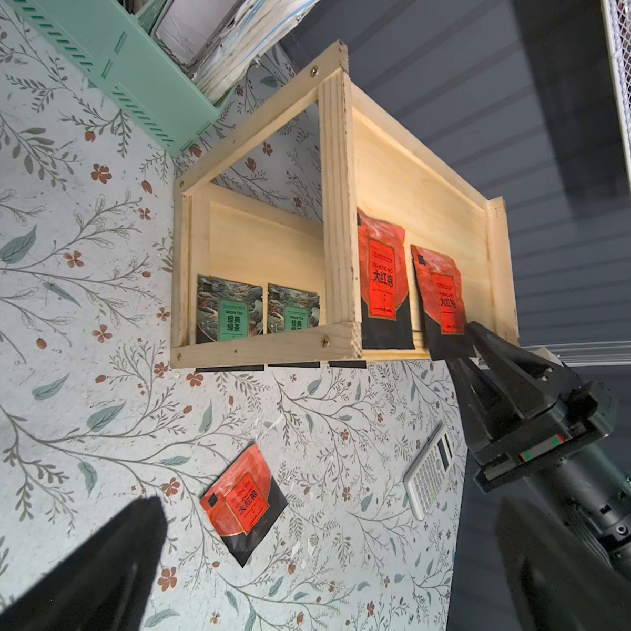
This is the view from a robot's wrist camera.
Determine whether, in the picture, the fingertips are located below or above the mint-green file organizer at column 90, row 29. below
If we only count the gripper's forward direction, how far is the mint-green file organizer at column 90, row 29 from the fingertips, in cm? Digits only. 28.5
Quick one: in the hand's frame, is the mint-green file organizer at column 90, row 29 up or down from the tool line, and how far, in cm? up: 15.1
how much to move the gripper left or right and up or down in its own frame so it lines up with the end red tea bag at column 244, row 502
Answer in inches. left: 3.5; down: 9.9
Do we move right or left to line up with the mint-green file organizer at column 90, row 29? left
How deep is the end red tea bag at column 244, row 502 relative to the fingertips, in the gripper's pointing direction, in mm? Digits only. 192
